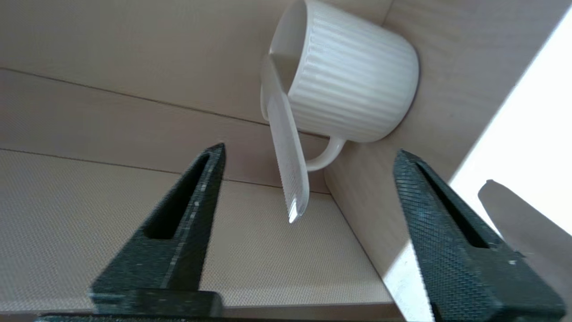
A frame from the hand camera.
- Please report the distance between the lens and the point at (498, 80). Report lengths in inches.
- 6.8 in.
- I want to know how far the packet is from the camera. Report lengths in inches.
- I don't see a packet.
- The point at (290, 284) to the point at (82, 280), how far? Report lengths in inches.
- 4.7 in.
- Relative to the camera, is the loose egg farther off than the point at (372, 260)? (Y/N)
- This image doesn't seem to have a loose egg in it.
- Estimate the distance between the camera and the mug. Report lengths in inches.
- 8.0 in.
